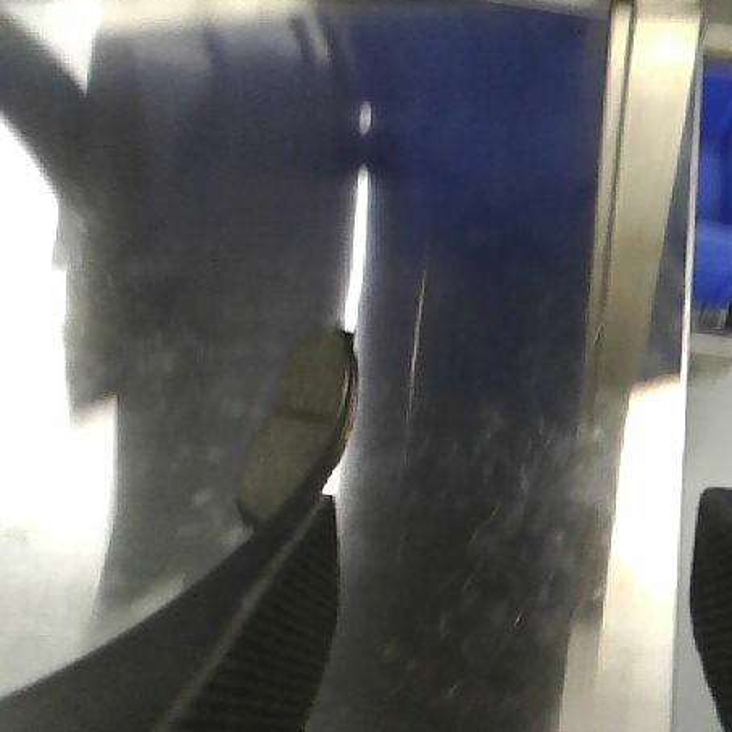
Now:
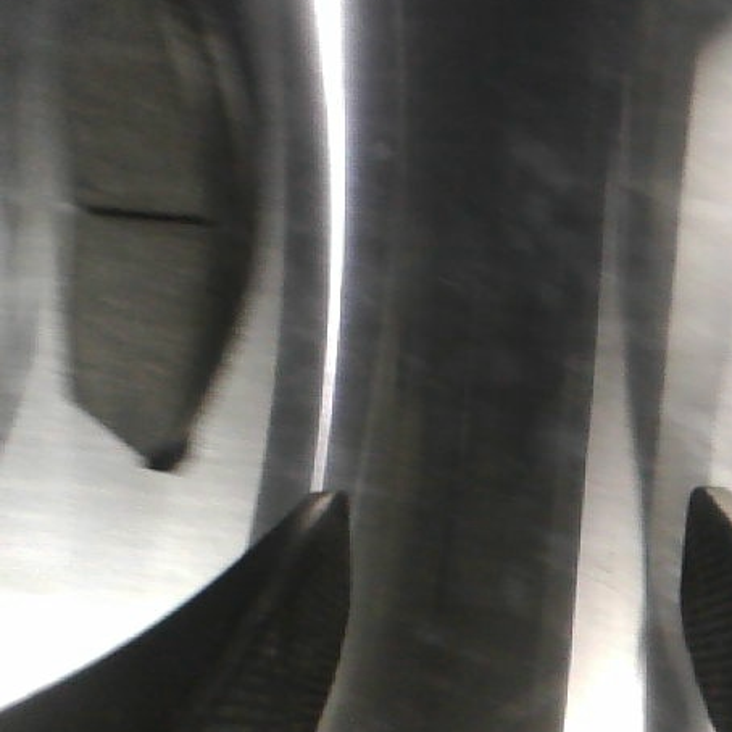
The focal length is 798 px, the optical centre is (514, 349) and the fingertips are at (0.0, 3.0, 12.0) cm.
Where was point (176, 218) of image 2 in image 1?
[323, 416]
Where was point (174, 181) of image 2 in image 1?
[326, 402]
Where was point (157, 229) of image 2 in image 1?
[313, 421]
